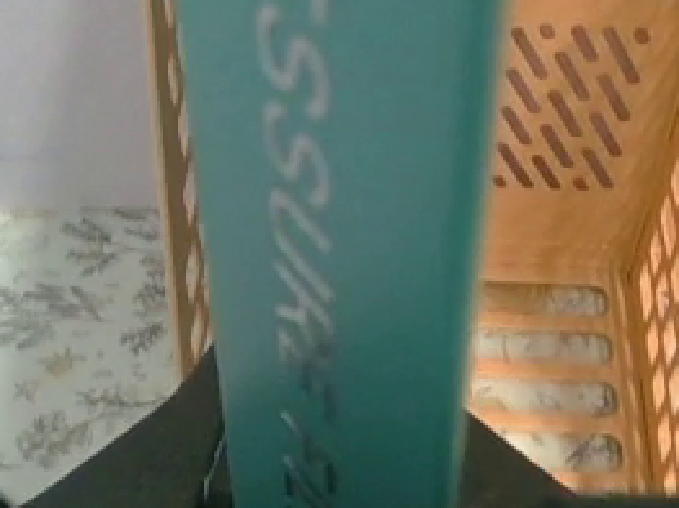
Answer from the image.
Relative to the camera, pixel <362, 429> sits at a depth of 2.7 in.
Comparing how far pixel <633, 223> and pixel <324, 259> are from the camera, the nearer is pixel <324, 259>.
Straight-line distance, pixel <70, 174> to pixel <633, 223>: 9.5 in.
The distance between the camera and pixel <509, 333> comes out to 18.0 in.
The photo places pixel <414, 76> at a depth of 2.0 in.
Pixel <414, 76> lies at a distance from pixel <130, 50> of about 15.5 in.
